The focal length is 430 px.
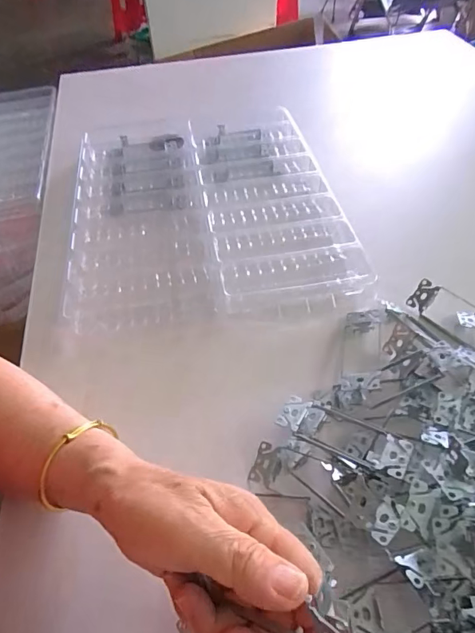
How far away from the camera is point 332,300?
1.538 feet

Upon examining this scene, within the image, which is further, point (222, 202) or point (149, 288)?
point (222, 202)

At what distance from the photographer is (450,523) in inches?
11.21

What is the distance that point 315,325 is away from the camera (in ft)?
1.497

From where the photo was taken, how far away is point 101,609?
30.7 centimetres

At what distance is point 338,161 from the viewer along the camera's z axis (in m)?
1.036

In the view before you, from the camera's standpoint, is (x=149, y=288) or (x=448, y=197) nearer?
(x=149, y=288)

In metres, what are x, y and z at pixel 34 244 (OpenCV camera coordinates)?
(-0.342, -0.122, 0.723)

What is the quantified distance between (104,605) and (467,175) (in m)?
0.924

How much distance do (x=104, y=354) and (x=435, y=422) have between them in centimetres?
31.8

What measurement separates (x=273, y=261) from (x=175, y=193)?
0.663ft

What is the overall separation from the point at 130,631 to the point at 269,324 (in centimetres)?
28.7

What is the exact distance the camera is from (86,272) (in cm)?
52.2

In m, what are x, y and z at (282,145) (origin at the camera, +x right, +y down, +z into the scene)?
(0.071, -0.269, 0.677)

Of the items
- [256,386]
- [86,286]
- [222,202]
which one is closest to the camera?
[256,386]

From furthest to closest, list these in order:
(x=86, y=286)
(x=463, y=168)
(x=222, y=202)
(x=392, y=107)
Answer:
1. (x=392, y=107)
2. (x=463, y=168)
3. (x=222, y=202)
4. (x=86, y=286)

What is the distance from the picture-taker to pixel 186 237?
553 millimetres

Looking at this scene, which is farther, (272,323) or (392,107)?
(392,107)

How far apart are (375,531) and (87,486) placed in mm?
195

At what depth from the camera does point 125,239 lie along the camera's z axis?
559 millimetres

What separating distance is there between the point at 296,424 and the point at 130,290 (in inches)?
9.96

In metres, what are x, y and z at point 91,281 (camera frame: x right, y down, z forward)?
(-0.173, -0.042, 0.508)

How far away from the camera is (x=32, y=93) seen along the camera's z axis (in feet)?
2.822
